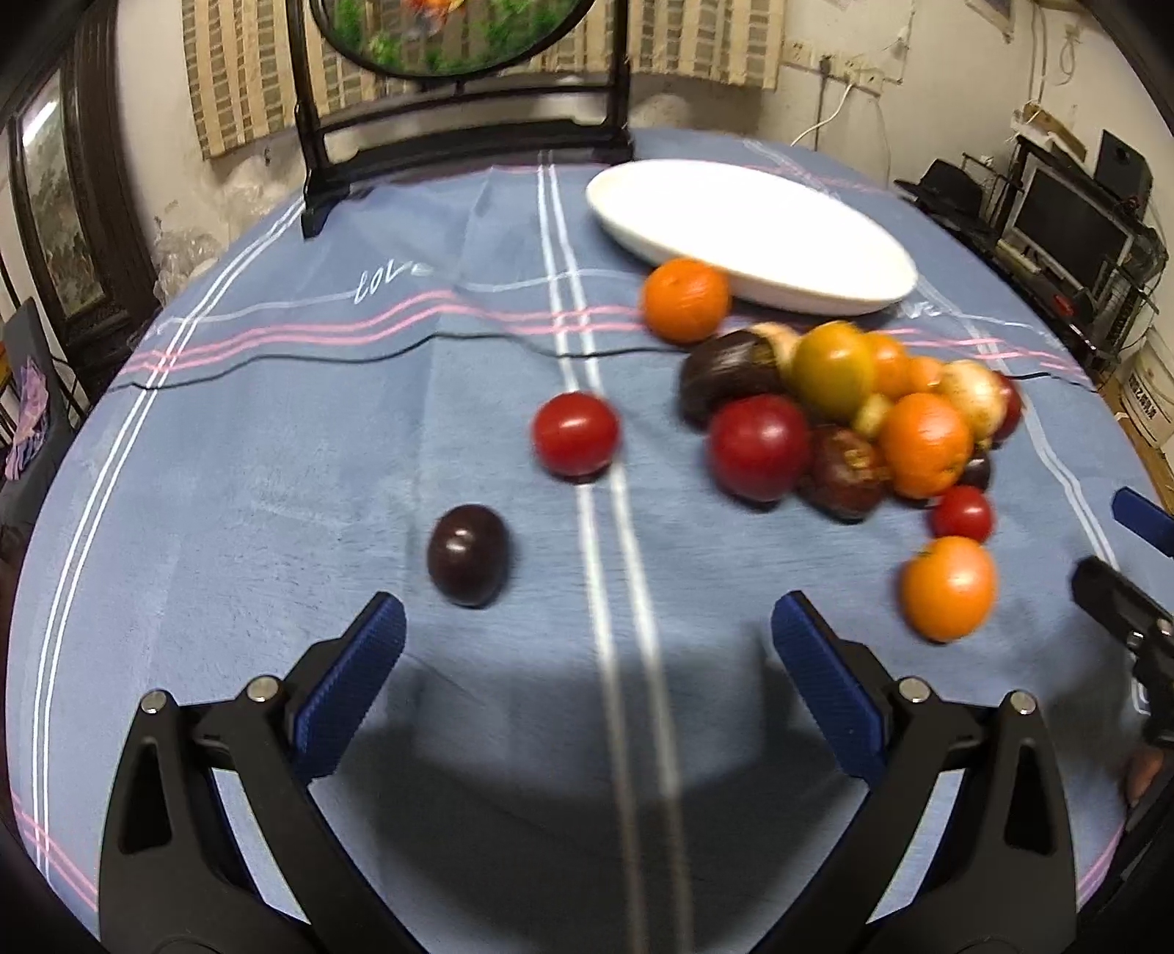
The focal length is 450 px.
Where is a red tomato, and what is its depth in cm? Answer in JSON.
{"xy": [577, 428], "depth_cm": 15.8}
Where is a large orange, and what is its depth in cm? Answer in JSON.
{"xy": [927, 445], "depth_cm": 14.1}
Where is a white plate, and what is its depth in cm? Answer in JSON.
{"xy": [792, 249], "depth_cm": 29.8}
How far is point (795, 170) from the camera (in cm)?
42.9
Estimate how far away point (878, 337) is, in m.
0.182
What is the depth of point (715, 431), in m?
0.157
